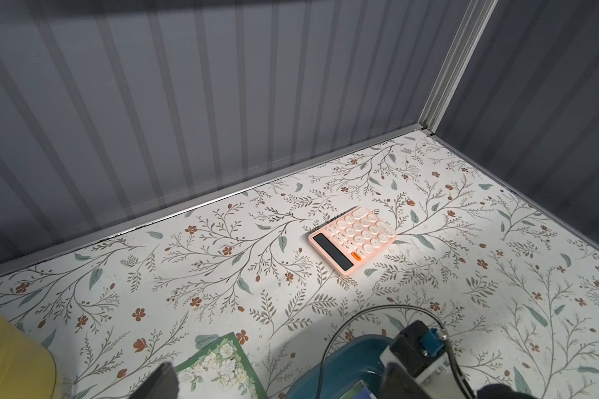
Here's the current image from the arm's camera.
object width the pinkish calculator: 0.086 meters.
the pinkish calculator camera range: 0.450 meters.
